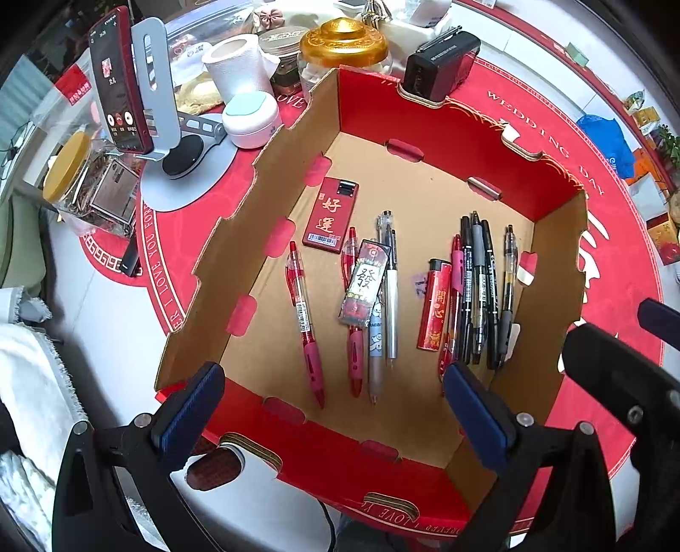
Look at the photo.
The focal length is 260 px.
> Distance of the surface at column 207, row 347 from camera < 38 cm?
yes
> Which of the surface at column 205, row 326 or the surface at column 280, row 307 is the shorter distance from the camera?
surface at column 205, row 326
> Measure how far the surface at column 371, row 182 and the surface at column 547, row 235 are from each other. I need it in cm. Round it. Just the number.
19
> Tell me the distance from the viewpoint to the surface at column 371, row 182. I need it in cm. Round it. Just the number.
24
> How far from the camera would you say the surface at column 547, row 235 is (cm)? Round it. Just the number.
19
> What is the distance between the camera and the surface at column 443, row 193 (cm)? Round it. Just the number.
23
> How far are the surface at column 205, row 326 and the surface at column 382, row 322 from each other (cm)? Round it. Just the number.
14
